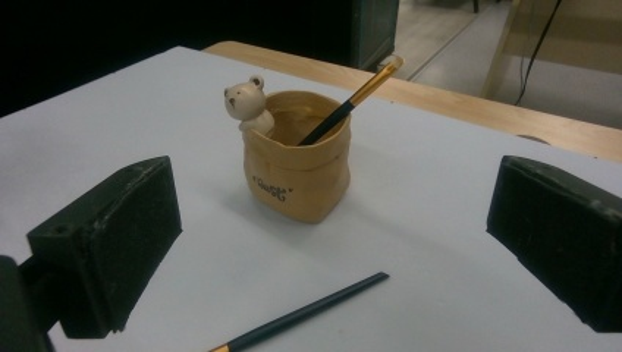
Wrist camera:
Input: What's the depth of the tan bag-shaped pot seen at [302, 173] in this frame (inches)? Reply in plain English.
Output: From the look of it, the tan bag-shaped pot seen at [302, 173] is 8.4 inches from the camera.
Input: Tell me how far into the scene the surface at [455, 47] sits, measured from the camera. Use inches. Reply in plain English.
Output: The camera sees the surface at [455, 47] at a depth of 90.1 inches.
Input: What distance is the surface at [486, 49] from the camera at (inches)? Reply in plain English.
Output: The surface at [486, 49] sits 88.2 inches from the camera.
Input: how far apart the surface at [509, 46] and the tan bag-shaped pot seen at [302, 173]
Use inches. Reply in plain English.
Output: The straight-line distance between the surface at [509, 46] and the tan bag-shaped pot seen at [302, 173] is 57.0 inches.
